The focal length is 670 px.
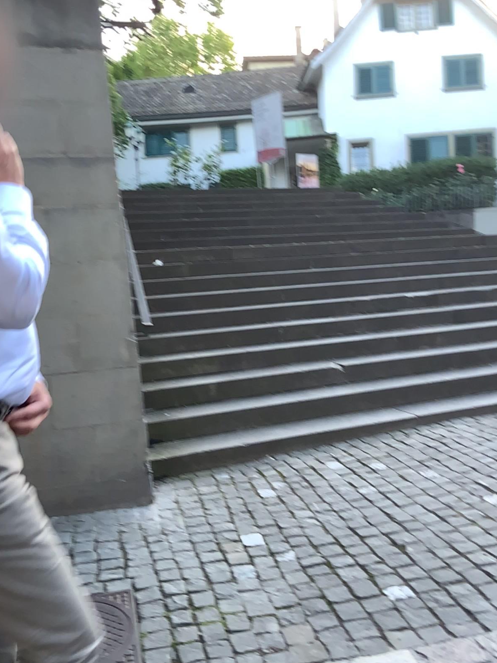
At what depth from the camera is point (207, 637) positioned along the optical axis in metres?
2.42

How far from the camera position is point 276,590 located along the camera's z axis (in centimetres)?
272

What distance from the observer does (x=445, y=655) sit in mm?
2271

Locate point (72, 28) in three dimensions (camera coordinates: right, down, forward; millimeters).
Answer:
(-936, -1612, 3465)

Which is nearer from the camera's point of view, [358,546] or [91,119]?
[358,546]

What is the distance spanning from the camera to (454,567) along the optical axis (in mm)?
2812

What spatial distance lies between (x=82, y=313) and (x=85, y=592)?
4.72 ft

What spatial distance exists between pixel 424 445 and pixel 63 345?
2.34 m

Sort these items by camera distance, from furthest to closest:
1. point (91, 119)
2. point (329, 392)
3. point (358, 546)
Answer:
1. point (329, 392)
2. point (91, 119)
3. point (358, 546)

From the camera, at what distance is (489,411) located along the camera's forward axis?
485cm

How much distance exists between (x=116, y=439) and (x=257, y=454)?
108 centimetres

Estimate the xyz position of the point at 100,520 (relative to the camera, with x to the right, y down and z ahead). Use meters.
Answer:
(-0.76, 0.97, 3.48)

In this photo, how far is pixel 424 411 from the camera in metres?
4.84

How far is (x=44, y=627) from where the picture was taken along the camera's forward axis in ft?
3.99

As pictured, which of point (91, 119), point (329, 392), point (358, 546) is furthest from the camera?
point (329, 392)

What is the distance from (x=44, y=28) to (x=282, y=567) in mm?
2933

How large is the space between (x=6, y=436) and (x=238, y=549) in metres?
1.95

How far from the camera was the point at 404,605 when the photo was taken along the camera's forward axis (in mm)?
2564

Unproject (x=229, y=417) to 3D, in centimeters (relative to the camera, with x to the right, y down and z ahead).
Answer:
(-13, 60, 469)

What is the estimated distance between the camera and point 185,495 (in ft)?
12.3

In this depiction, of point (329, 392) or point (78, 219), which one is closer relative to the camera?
point (78, 219)

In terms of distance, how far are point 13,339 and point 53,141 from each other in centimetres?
255
